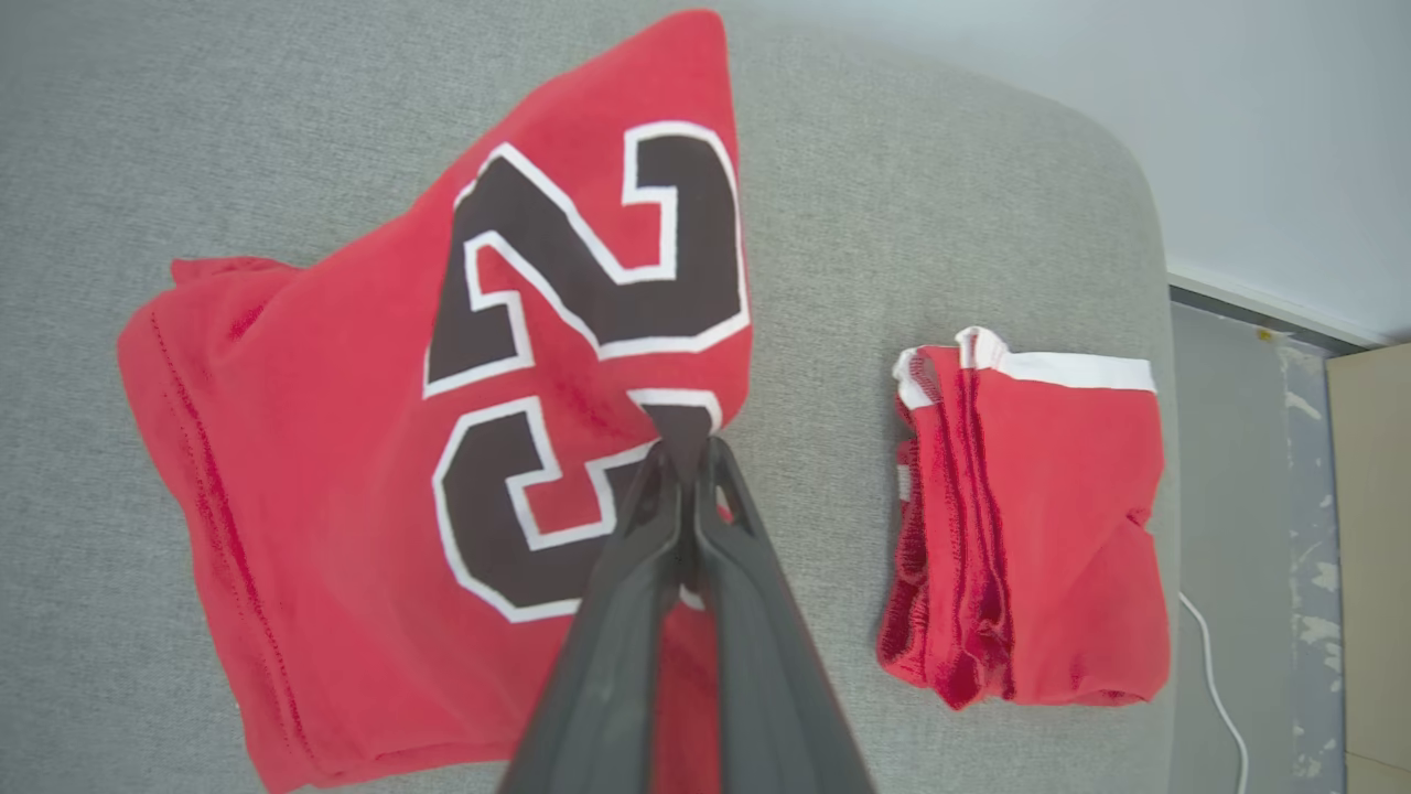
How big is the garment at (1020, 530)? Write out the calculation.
Actual span ≈ 14.8 cm
Endpoints: (1017, 354), (1024, 703)
Span in the image = sqrt((1024 - 1017)^2 + (703 - 354)^2) = 349 px
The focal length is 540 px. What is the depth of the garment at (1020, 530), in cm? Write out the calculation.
Distance from the camera = focal length * actual span / span in the image = 540 * 14.8 / 349 = 22.9 cm
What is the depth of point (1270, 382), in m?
0.814
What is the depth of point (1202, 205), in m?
0.570
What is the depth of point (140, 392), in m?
0.175
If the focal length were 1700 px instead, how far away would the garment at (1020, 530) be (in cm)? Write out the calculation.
Distance from the camera = focal length * actual span / span in the image = 1700 * 14.8 / 349 = 72.1 cm
